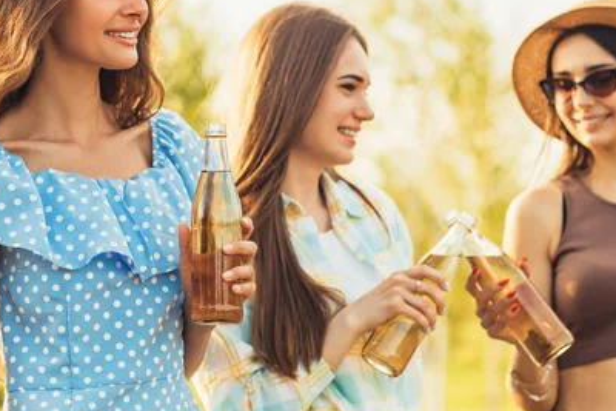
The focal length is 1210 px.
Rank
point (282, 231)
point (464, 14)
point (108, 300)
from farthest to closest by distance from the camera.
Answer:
point (464, 14) > point (282, 231) > point (108, 300)

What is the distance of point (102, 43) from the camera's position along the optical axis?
2.91 meters

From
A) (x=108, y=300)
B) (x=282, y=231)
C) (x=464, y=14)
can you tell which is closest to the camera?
(x=108, y=300)

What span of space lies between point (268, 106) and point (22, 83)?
85 cm

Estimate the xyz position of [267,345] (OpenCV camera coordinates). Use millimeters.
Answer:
(-113, 387, 3353)

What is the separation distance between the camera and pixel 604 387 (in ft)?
12.0

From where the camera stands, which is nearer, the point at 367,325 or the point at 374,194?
the point at 367,325

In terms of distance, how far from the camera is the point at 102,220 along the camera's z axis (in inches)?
113

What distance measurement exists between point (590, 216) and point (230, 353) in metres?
1.25

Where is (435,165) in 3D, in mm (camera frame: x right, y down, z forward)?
(1733, -546, 16451)

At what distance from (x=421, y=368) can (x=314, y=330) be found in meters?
0.51

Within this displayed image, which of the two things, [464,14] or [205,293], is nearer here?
[205,293]

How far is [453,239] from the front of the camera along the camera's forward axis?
11.3 ft

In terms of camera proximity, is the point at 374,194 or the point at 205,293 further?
the point at 374,194

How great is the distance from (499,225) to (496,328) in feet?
44.1

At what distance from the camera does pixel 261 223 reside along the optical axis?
137 inches

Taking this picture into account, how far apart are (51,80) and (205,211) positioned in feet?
1.66

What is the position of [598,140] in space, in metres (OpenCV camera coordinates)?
(0.92, -0.21, 3.82)

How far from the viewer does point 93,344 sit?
2826 millimetres

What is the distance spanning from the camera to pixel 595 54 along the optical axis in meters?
3.87

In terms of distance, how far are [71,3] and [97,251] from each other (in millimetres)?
603

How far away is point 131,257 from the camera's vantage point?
284cm

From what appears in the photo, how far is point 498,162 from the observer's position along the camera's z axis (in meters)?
16.5
